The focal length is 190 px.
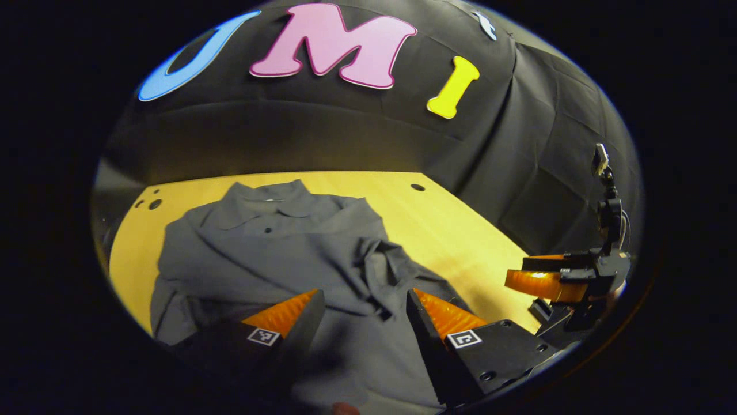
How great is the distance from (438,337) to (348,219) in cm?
31.9

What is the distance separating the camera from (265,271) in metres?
0.210

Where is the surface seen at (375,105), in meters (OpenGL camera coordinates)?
(0.021, 0.318, -0.415)

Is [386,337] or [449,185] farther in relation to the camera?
[449,185]

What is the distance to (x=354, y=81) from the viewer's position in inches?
13.15

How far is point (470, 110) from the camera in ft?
1.609

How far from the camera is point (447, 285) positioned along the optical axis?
0.255 metres

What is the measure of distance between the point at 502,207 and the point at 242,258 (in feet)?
2.795

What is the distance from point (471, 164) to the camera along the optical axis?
649 millimetres

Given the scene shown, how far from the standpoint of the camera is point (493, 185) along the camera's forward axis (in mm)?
548

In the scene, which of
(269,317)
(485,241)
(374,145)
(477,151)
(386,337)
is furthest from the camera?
(477,151)

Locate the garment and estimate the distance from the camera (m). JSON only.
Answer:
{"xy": [276, 254], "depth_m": 0.242}

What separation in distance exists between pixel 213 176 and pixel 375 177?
1.739 feet

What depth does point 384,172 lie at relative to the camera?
649 mm

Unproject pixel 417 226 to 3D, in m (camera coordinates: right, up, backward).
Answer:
(0.117, -0.041, -0.419)

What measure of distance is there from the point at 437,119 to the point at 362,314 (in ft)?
2.050

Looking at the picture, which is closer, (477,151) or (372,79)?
(372,79)

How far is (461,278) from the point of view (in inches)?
11.92

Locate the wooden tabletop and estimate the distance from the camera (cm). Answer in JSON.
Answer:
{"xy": [460, 242], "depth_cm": 40.1}
